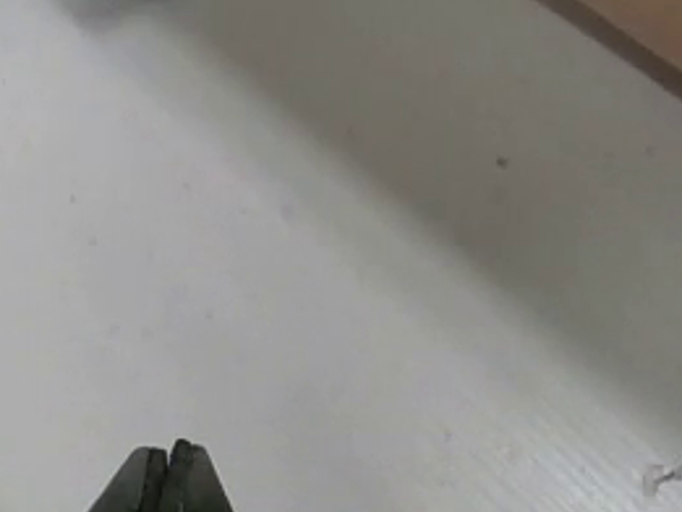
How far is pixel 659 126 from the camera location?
274 mm

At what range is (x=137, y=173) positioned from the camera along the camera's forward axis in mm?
266

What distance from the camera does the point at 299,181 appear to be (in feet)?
0.874

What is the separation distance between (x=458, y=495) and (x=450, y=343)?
3.6 cm

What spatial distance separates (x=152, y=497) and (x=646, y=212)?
7.11 inches

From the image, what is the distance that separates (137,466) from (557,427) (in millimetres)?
137

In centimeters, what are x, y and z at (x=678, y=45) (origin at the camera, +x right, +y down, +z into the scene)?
(7.8, -4.9, 25.4)

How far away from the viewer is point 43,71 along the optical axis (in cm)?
27.7

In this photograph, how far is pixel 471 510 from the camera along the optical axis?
0.234 metres

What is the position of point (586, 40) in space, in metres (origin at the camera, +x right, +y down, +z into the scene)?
(0.063, -0.057, 0.284)

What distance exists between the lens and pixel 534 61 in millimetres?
281

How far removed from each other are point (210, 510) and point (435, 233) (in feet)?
0.515

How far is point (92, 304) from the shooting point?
25.2 cm

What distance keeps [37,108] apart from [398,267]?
0.348 ft

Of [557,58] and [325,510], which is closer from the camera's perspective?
[325,510]

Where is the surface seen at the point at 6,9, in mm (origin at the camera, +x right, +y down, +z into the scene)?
(-95, -70, 285)

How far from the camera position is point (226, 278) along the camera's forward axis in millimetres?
255

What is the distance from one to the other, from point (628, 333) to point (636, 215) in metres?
0.031

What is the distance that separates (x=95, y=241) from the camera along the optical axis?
25.8 centimetres
